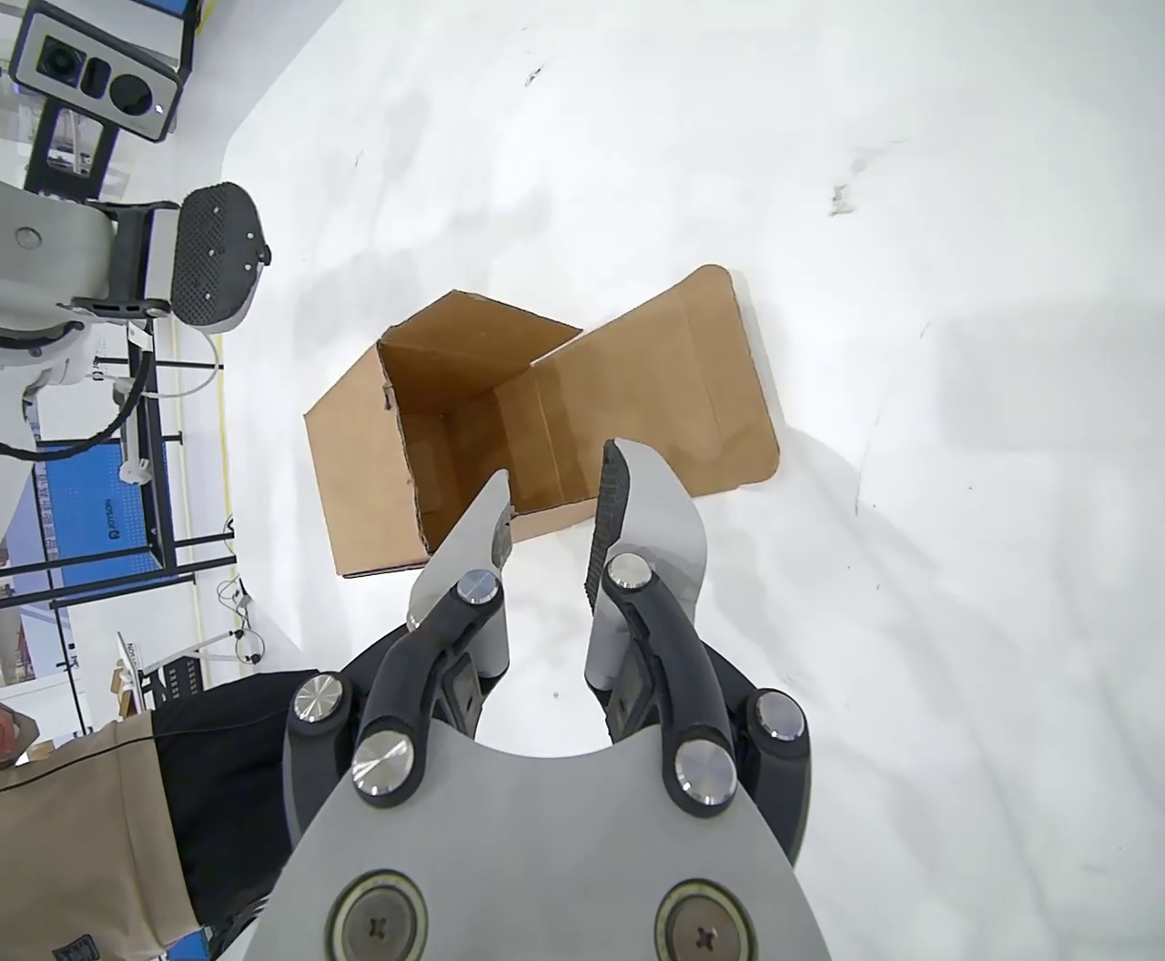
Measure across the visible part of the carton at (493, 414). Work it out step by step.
Physical size ≈ 19.1 cm
Edges: (312, 459), (749, 351)
Apparent size = √((749 - 312)² + (459 - 351)²) = 450 px
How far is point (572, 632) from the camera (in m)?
0.220
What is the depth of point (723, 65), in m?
0.142
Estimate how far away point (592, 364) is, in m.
0.191
